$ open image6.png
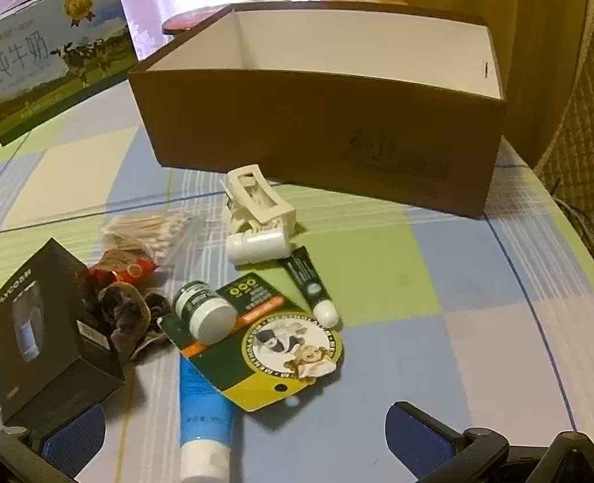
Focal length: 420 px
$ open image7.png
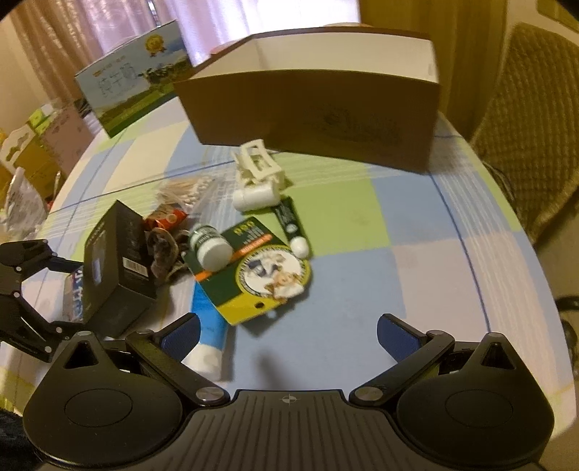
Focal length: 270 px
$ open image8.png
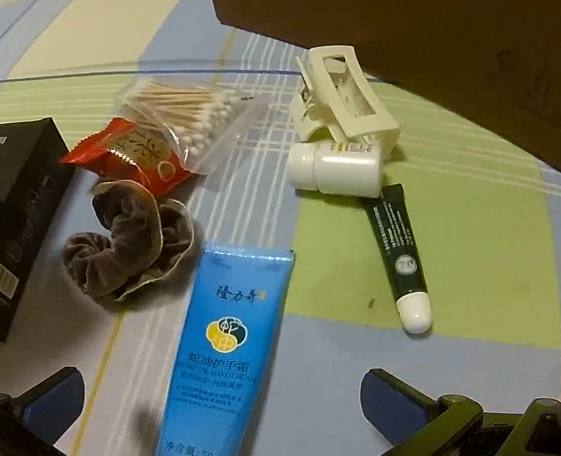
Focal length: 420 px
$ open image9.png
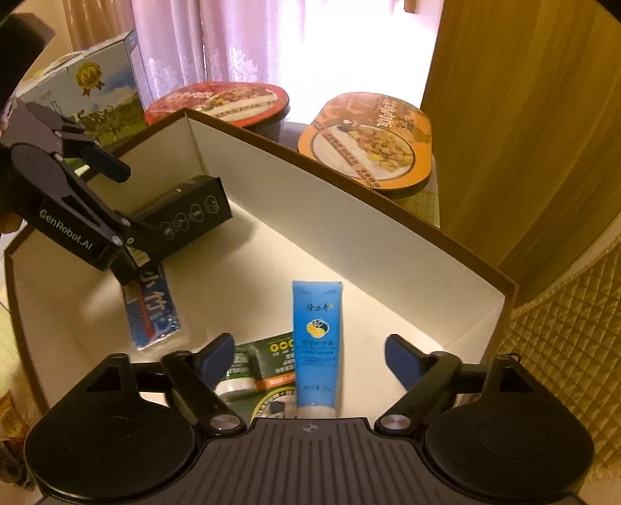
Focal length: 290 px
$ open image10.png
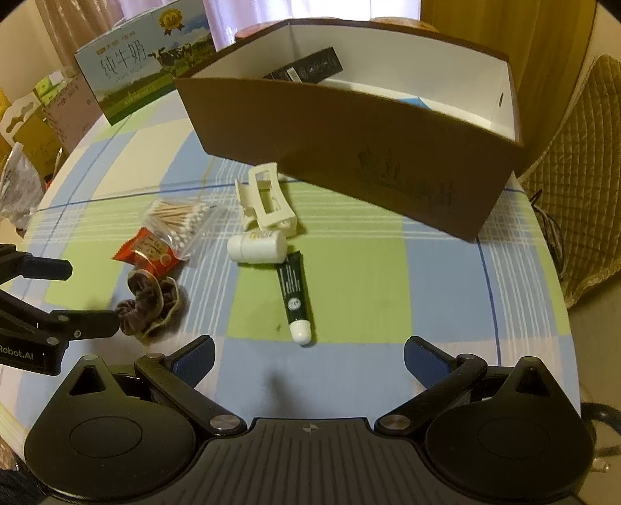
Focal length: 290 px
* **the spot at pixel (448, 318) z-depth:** 21.3 cm
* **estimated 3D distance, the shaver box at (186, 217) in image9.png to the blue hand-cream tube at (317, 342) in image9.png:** 15.9 cm
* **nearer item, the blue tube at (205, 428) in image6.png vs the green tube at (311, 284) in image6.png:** the blue tube
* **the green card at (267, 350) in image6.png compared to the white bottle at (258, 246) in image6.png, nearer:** the green card
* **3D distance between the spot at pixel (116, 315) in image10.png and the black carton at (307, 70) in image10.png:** 35.8 cm
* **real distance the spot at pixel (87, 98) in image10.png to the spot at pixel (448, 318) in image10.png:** 160.1 cm
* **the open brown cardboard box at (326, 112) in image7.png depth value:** 27.0 cm
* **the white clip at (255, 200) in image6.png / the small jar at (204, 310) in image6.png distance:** 13.7 cm
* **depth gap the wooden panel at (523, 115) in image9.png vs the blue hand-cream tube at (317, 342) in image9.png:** 7.0 cm
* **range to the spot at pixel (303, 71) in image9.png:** 102.8 cm
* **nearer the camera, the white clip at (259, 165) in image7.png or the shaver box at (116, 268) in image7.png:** the shaver box
